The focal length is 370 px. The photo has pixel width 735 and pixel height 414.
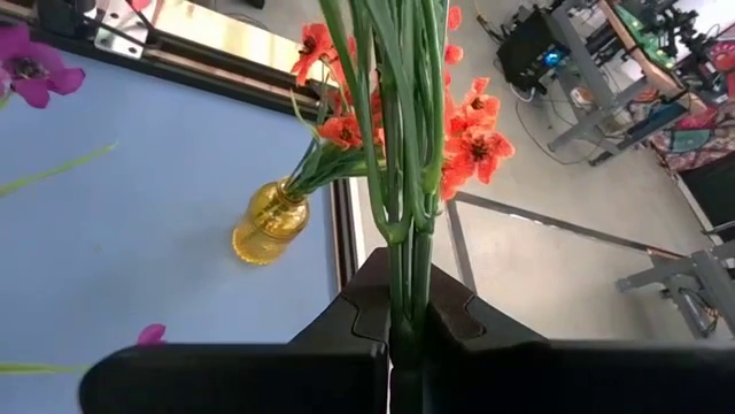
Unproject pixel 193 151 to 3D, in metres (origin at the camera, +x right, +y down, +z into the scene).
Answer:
(-0.222, -0.067, 0.480)

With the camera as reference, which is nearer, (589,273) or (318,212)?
(318,212)

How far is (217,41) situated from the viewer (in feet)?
1.894

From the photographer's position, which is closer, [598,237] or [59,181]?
[59,181]

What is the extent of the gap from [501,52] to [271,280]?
11.685 ft

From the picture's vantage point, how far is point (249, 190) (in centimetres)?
49.2

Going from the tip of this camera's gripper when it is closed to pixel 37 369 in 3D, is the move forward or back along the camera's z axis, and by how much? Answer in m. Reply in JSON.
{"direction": "forward", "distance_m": 0.200}

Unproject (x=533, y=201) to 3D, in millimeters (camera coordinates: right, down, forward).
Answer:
(1111, -9, 2467)

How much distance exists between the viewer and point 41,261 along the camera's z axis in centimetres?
34.5

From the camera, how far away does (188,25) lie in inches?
22.29

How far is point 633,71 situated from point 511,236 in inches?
69.07

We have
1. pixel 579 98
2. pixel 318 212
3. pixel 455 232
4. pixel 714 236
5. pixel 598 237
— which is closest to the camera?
pixel 318 212

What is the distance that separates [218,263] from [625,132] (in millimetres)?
3617

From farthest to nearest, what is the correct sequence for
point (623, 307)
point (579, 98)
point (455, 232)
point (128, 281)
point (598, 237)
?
point (579, 98) > point (598, 237) > point (623, 307) > point (455, 232) > point (128, 281)

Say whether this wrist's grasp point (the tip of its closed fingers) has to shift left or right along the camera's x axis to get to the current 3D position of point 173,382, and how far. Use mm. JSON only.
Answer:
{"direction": "left", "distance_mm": 28}

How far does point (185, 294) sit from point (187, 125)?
22.7 cm

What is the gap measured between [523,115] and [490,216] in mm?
1302

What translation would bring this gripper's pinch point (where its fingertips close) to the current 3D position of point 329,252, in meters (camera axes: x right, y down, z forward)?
(-0.060, 0.048, 0.400)

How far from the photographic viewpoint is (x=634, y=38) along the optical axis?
8.409 ft

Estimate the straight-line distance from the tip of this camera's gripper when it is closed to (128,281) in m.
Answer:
0.367

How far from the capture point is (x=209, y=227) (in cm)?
44.2

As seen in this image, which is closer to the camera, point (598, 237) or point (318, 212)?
point (318, 212)

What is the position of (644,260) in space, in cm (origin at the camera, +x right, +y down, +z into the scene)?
(216.7, 44.4, 286.9)

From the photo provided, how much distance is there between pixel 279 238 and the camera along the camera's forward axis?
1.264ft

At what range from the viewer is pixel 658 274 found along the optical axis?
8.100ft

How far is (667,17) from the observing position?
287.2cm

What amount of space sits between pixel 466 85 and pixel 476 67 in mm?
355
